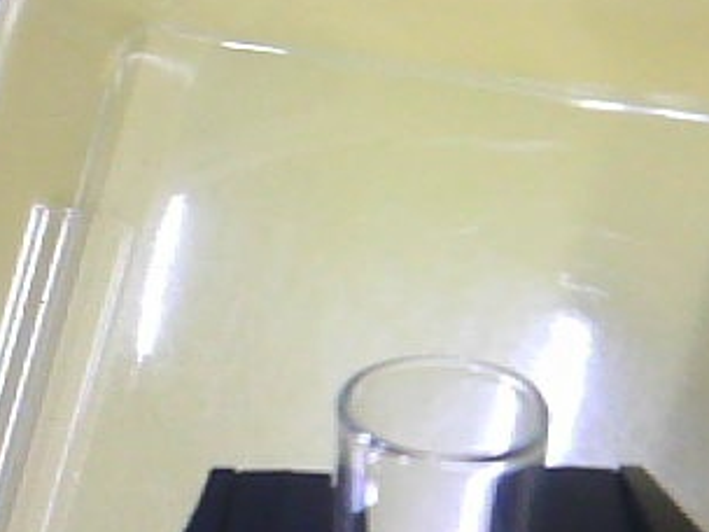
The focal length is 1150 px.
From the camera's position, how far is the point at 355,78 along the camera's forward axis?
0.799 ft

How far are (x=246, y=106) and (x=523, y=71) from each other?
96 millimetres

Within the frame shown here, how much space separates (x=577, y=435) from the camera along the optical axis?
7.08 inches

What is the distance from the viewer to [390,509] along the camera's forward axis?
0.106 metres

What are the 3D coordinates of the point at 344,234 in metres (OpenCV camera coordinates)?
(-0.002, -0.006, 0.239)

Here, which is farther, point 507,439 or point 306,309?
point 306,309

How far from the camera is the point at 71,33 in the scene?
1.041 feet

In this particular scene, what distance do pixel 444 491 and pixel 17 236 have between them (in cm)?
24.2

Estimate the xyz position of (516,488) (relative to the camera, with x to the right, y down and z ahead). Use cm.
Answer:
(1.4, 2.0, 10.2)

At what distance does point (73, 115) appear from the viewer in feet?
1.055

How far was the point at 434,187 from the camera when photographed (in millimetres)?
217

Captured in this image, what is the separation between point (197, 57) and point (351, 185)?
3.18 inches

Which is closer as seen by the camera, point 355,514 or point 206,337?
point 355,514

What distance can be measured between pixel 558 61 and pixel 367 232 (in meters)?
0.060

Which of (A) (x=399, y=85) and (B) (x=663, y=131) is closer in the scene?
(B) (x=663, y=131)

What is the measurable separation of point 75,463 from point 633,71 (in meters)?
0.202

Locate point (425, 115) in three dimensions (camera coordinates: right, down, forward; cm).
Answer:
(1.4, -2.9, 22.3)

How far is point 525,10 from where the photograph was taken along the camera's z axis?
174 millimetres

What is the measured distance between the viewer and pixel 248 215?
27.0cm

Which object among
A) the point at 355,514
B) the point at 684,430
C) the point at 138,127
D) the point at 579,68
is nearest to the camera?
the point at 355,514

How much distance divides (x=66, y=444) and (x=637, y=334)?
195 mm

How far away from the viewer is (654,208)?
173 mm

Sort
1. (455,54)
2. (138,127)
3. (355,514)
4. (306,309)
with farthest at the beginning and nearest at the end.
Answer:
(138,127) > (306,309) > (455,54) > (355,514)
